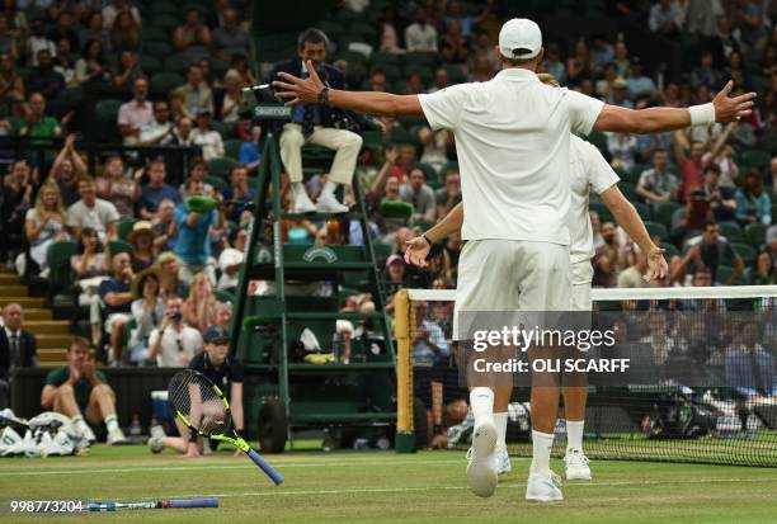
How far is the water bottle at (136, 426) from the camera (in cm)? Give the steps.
Edges: (138, 415), (132, 435)
Real size ≈ 24.4 cm
Size in pixels = √((138 - 132)² + (435 - 415)²) = 21 px
Focal length ≈ 1640 px
Depth = focal length × real size / size in pixels = 1640 × 24.4 / 21 = 1905.5 cm
